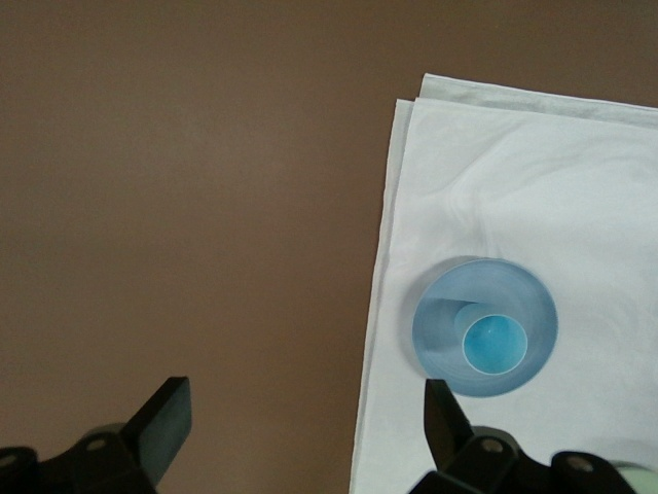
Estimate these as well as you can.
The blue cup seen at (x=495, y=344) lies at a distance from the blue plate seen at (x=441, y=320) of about 7.5cm.
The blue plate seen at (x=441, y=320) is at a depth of 55.5cm.
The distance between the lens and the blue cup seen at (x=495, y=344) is 52.1cm.
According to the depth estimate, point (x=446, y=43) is 50.7cm from the camera.
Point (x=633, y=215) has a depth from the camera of 53.0cm.
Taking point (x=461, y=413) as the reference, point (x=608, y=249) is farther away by 41.5cm.
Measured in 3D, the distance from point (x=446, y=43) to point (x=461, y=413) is 50.8cm.
